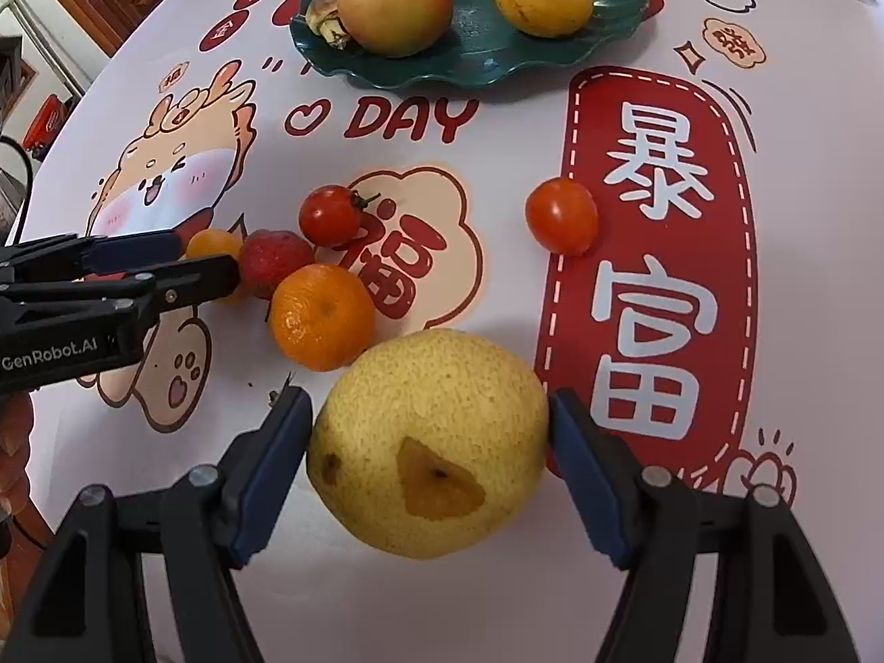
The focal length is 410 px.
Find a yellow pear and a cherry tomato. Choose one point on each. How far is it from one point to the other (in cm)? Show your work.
Yellow pear: pixel (428, 439), depth ≈ 9.1 cm
Cherry tomato: pixel (560, 210), depth ≈ 14.4 cm
Offset across the image ≈ 7.9 cm
Depth offset = 14.4 − 9.1 = 5.3 cm
Total distance = √(offset across the image² + depth offset²) = √(7.9² + 5.3²) = 9.5 cm
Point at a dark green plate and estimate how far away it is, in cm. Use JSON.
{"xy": [481, 48], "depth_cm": 20.7}
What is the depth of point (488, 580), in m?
0.123
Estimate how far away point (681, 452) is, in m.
0.123
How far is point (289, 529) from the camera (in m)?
0.144
